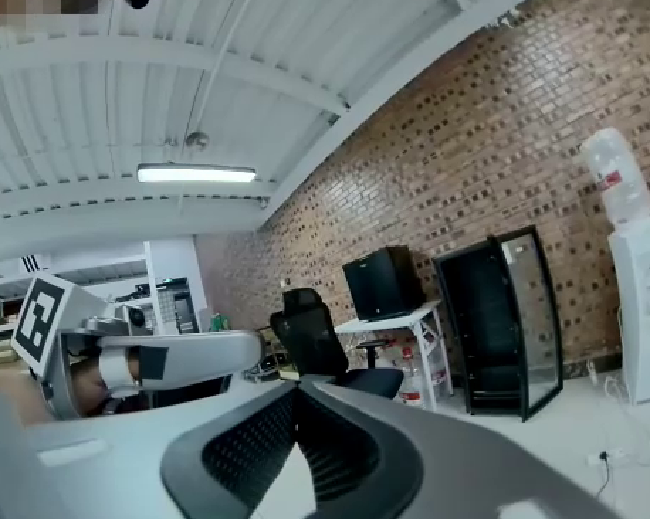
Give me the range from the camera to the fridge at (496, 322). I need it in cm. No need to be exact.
It's 119 centimetres away.
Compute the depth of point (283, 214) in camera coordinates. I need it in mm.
2896 millimetres from the camera.
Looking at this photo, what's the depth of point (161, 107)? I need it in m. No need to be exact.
1.29 metres.
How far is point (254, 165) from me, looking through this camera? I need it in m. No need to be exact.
Somewhere near 2.57 metres.
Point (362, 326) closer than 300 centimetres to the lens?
yes
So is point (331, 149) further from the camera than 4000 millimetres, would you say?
no
